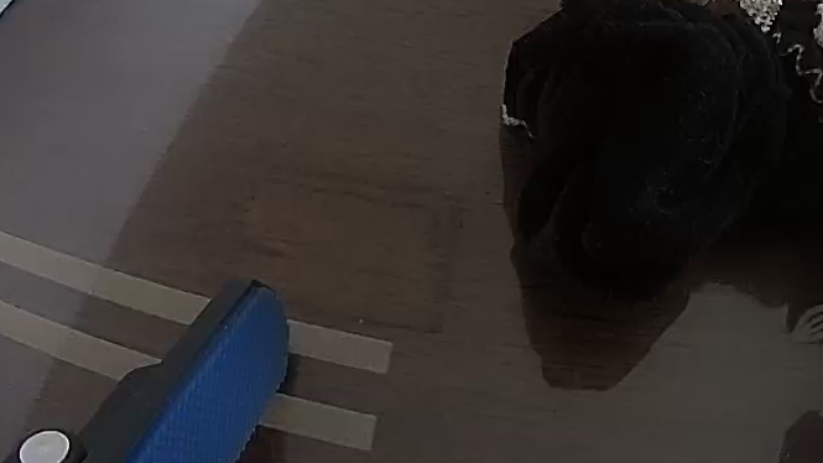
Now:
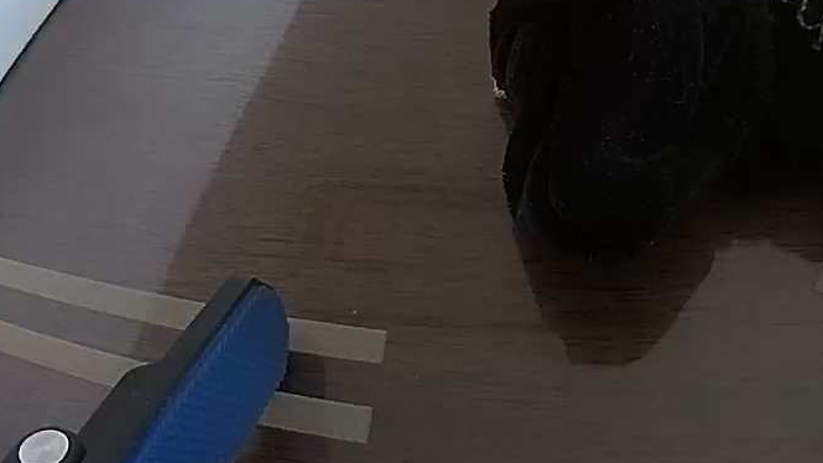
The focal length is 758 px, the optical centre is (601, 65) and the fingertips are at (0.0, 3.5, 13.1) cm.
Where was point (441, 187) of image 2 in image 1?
[449, 205]
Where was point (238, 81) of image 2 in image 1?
[240, 70]
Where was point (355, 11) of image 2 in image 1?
[365, 16]
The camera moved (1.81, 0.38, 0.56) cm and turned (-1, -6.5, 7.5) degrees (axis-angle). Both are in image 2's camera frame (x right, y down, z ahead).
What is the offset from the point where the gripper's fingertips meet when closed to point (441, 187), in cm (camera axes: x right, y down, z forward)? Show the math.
Match in image 1: (449, 205)
Lens distortion: small
With the camera's turn undone = (449, 205) rotated by (1, 6.5, -7.5) degrees = (555, 202)
Shift in x = 555 - 441 = 114 px
Pixels from centre = 555 - 601 = -46 px
Depth = (focal length × move right - pixels from centre × move ahead) / shift = (758 × 1.81 - (-46) × 0.56) / 114 = (1371.98 - (-25.76)) / 114 = 1397.74 / 114 = 12.3 cm
Right of the camera = (x - centre x) × depth / focal length = (441 - 601) × 12.3 / 758 = -2.6 cm
Down from the camera = (y - centre y) × depth / focal length = (187 - 65) × 12.3 / 758 = 2.0 cm
From the fingertips = (right, down, depth) - fingertips = (-2.6, 2.0, 12.3) - (0.0, 3.5, 13.1) = (-2.6, -1.5, -0.8) cm
Would the fingertips close on that exact spot? maybe
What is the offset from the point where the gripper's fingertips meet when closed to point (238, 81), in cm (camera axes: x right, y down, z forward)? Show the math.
Match in image 1: (240, 70)
Lens distortion: large, but it mostly cancels out here
With the camera's turn undone = (240, 70) rotated by (1, 6.5, -7.5) degrees = (343, 96)
Shift in x = 343 - 238 = 105 px
Pixels from centre = 343 - 601 = -258 px
Depth = (focal length × move right - pixels from centre × move ahead) / shift = (758 × 1.81 - (-258) × 0.56) / 105 = (1371.98 - (-144.48)) / 105 = 1516.46 / 105 = 14.4 cm
Right of the camera ≈ -7.5 cm
Down from the camera ≈ 0.3 cm
From the fingertips = (right, down, depth) - fingertips = (-7.5, 0.3, 14.4) - (0.0, 3.5, 13.1) = (-7.5, -3.2, 1.3) cm
Would the fingertips close on that exact spot? no
